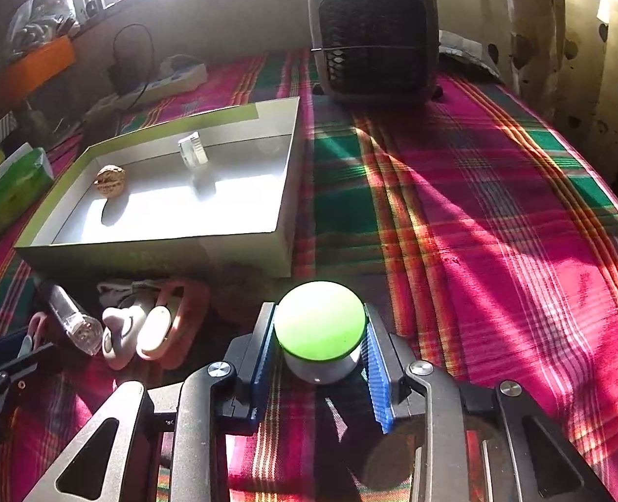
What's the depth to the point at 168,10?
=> 40.2 cm
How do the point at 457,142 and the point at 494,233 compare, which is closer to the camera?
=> The point at 494,233
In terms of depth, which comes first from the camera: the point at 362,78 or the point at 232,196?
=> The point at 232,196
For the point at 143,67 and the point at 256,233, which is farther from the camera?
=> The point at 143,67
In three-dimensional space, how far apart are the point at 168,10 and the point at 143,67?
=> 13.8 cm
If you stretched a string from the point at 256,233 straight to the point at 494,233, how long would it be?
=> 13.4 cm
